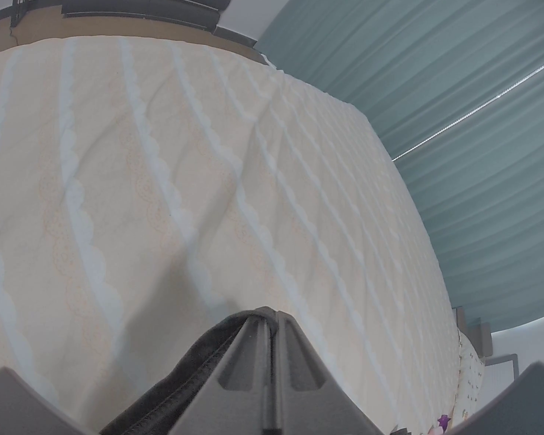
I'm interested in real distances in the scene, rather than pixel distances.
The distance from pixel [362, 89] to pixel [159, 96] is 147.9 centimetres.
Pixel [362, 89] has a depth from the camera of 115.8 centimetres.
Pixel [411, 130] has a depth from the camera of 102.7 centimetres.
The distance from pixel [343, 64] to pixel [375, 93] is 35.5 centimetres.
